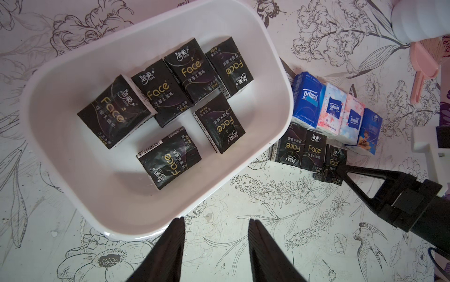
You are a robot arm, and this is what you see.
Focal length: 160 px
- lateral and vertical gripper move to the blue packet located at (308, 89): Right 14 centimeters / up 4 centimeters.
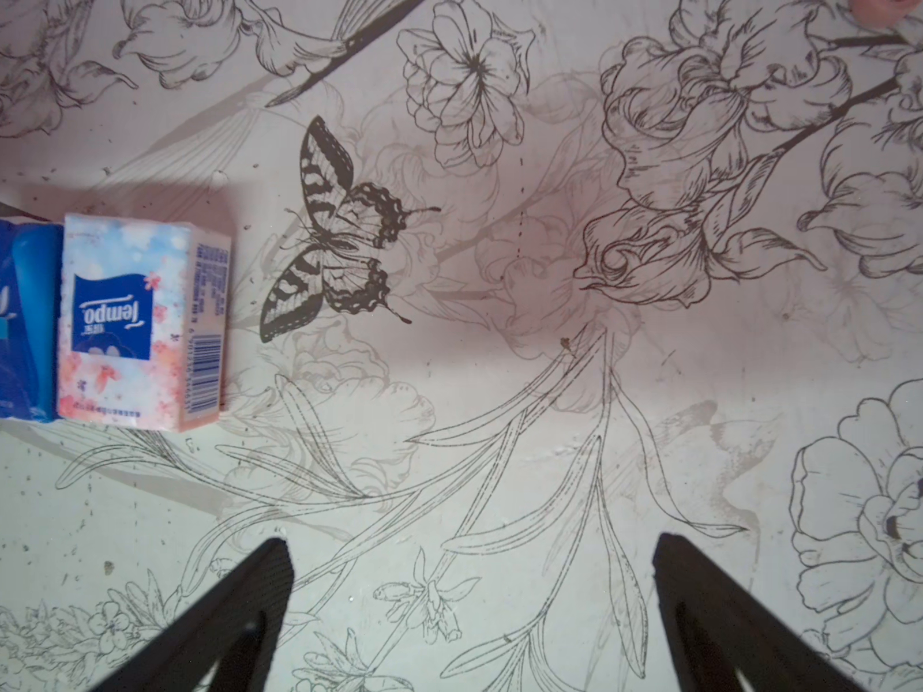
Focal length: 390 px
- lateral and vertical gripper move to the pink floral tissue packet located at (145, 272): Left 12 centimeters / up 4 centimeters.
